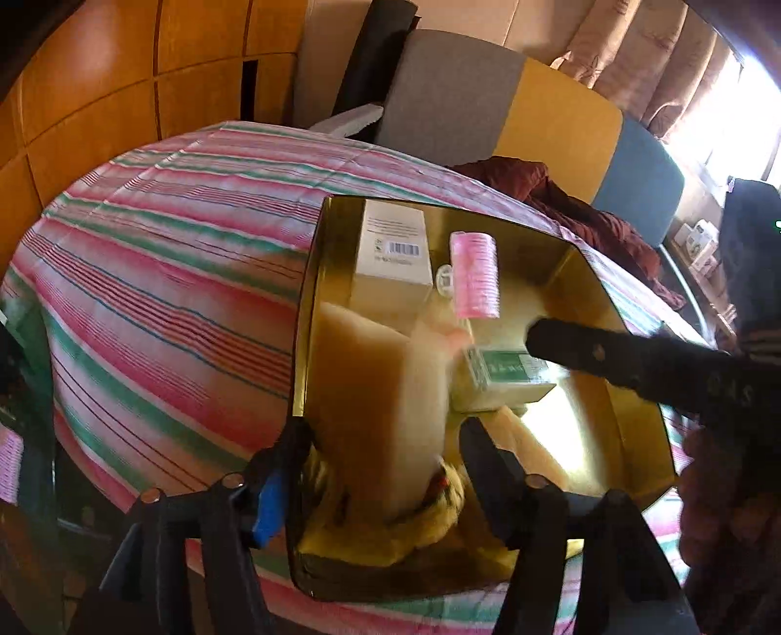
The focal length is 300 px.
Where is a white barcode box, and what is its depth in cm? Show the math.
Position in the image: (391, 279)
Edges: (355, 261), (431, 273)
Size in the image = √((431 - 355)² + (273 - 261)²) = 77 px
True size ≈ 5.0 cm
Depth = focal length · true size / size in the image = 300 · 5.0 / 77 = 19.5 cm
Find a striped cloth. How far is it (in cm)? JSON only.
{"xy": [164, 272], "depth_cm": 21.7}
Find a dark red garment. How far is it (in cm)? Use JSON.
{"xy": [519, 179], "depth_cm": 49.3}
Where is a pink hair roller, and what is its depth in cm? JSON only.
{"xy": [473, 252], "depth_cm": 20.5}
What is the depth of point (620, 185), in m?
0.671
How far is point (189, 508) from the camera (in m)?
0.063
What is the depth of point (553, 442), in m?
0.194
